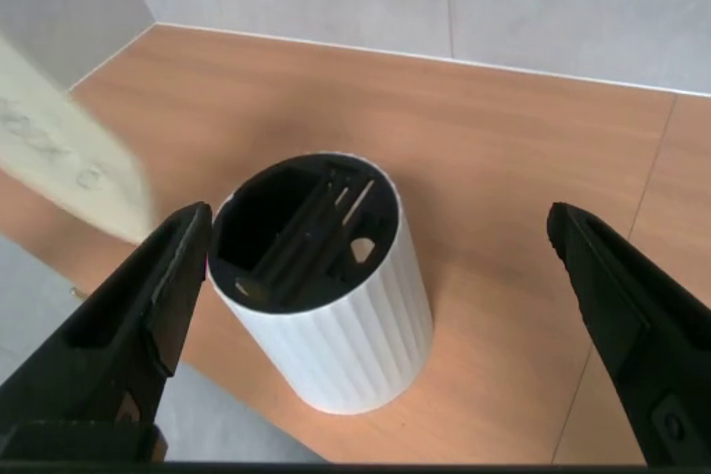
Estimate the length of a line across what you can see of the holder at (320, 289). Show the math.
Real size: about 24.1 cm
Edges: (284, 161), (356, 414)
Apparent size = sqrt((356 - 284)^2 + (414 - 161)^2) = 263 px
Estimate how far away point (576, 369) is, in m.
0.420
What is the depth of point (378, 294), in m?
0.313
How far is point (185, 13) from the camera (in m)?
1.051
